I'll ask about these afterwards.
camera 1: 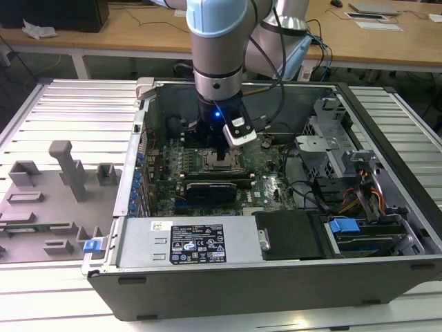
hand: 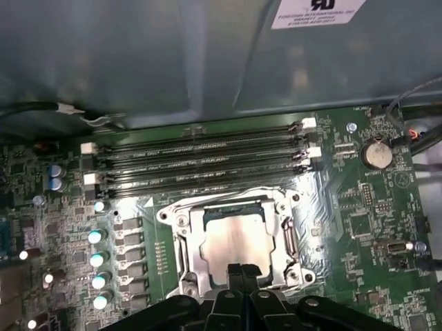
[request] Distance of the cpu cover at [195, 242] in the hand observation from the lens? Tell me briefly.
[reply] Looks like 182 mm.
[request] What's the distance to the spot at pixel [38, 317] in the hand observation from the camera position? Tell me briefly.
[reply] The depth is 169 mm.
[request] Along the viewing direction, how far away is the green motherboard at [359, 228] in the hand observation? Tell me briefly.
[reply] Somewhere near 198 mm.
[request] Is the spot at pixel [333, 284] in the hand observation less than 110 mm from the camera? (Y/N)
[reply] N
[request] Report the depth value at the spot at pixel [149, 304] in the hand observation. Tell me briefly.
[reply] That's 181 mm.
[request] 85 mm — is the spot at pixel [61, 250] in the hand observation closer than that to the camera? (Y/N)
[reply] N
